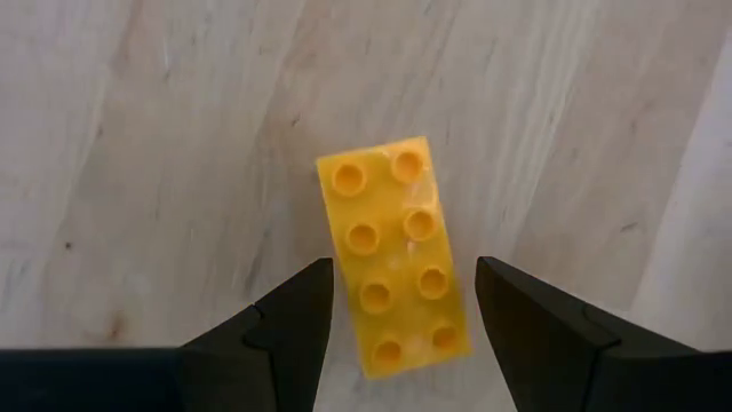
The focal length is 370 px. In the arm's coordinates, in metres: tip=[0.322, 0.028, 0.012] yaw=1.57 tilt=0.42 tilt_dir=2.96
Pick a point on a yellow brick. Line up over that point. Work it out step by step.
Yellow brick: at (378, 179)
Where the gripper would land: (403, 270)
Error right in the image: about -0.008 m
Error up in the image: about 0.025 m
Image right, in the arm's axes = (cos(yaw), sin(yaw)) = (cos(1.57), sin(1.57)) = (0.001, 1.000)
Image up, in the arm's axes = (-sin(yaw), cos(yaw)) = (-1.000, 0.001)
Move = error right * image right + error up * image up = -0.008 * (0.001, 1.000) + 0.025 * (-1.000, 0.001) = (-0.025, -0.008) m
Target = tip + move = (0.322, 0.028) + (-0.025, -0.008) = (0.297, 0.020) m
Length of the move = sqrt((-0.025)^2 + (-0.008)^2) = 0.026 m
Already lined up (within 0.02 m)? 0.026 >= 0.02, so no
